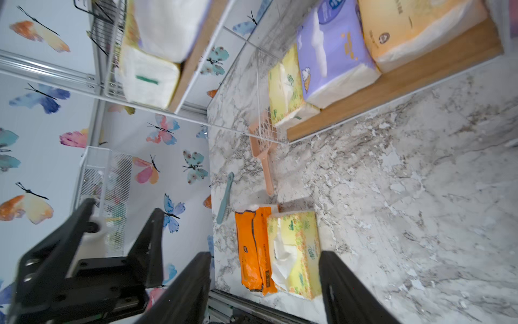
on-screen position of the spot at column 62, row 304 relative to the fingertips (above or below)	below
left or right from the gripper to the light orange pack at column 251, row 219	left
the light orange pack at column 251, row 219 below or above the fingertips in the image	above
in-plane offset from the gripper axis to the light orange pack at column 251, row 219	2.2 centimeters left, then 18.4 centimeters down
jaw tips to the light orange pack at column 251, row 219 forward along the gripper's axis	22.6 centimeters
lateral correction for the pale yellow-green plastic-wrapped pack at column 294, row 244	right
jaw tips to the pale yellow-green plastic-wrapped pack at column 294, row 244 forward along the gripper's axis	15.0 centimeters
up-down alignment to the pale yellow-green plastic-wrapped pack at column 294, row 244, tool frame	16.3 centimeters down
